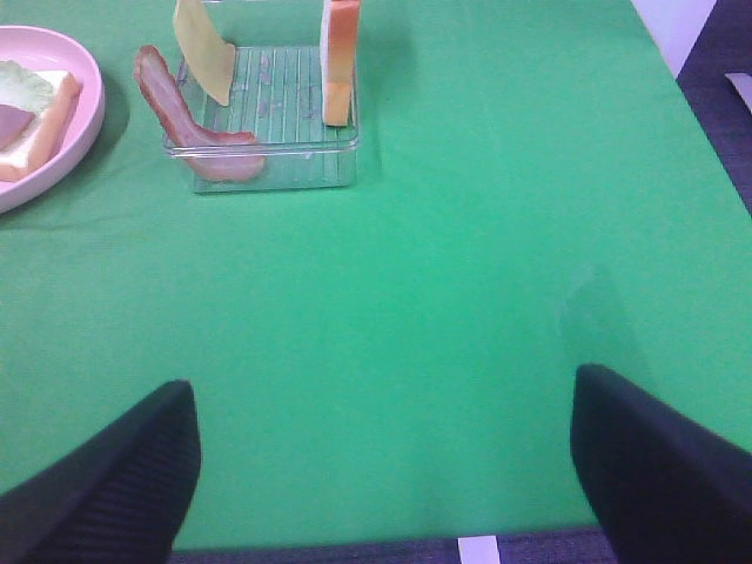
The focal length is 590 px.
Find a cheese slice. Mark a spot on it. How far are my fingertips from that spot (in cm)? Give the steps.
Where the fingertips would meet: at (376, 413), depth: about 12.0 cm
Cheese slice: at (341, 17), depth: about 38.6 cm
Ahead = object depth - fingertip depth = 38.6 - 12.0 = 26.6 cm
Right of the fingertips: about -2.3 cm
Down from the fingertips: about -19.0 cm
Straight-line distance = sqrt(ahead^2 + right^2 + down^2) = sqrt(26.6^2 + (-2.3)^2 + (-19.0)^2) = 32.8 cm
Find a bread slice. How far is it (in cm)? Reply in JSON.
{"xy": [35, 146], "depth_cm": 43.6}
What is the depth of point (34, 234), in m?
0.415
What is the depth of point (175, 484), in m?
0.106
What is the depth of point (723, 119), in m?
1.607
